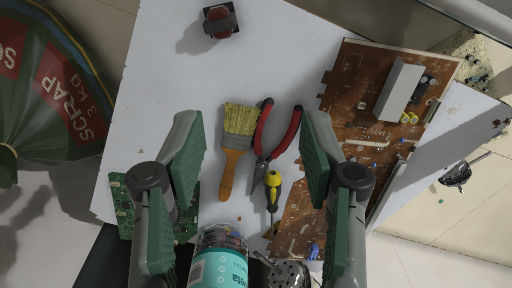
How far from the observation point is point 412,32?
537mm

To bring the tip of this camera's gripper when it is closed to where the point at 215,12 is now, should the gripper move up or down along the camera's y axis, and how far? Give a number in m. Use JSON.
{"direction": "up", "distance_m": 0.120}

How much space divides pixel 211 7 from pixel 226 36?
3.2cm

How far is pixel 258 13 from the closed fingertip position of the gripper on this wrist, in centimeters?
18.9

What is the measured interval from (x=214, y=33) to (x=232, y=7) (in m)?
0.03

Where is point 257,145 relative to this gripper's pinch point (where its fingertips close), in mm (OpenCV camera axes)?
(4, 2, 221)

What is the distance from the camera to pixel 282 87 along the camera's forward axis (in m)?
0.32

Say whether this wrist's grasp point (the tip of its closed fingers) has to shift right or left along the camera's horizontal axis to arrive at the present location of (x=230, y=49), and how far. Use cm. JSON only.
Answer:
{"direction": "left", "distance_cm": 2.5}

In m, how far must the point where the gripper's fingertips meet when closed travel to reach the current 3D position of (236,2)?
0.19

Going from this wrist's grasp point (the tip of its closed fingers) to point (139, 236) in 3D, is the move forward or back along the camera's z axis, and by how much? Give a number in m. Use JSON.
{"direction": "back", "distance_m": 0.049}

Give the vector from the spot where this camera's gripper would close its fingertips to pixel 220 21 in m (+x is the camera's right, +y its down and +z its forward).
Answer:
(-0.031, -0.113, 0.118)

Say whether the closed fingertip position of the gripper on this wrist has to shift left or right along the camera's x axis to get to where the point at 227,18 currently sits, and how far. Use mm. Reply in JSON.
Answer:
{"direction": "left", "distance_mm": 24}

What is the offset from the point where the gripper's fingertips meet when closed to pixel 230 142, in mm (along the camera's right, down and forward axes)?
(-31, -2, 219)

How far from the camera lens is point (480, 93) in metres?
0.33

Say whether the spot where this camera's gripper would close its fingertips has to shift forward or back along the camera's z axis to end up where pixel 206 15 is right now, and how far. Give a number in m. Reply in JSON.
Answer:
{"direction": "forward", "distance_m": 0.121}

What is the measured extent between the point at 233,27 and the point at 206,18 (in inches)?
1.30

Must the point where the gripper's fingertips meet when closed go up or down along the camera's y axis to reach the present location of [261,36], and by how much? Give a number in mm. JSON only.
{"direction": "up", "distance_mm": 112}

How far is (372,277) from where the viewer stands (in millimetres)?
755

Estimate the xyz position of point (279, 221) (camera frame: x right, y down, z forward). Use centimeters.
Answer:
(3.9, 12.9, 46.2)

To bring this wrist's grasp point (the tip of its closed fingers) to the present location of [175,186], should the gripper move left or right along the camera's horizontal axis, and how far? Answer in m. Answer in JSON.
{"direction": "left", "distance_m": 0.030}
